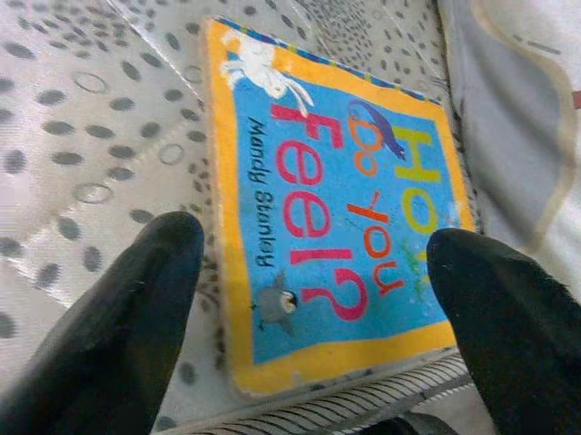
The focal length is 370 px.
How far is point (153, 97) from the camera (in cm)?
15.4
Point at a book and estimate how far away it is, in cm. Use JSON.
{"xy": [338, 174], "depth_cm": 18.2}
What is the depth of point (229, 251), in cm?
14.2
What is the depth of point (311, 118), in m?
0.18
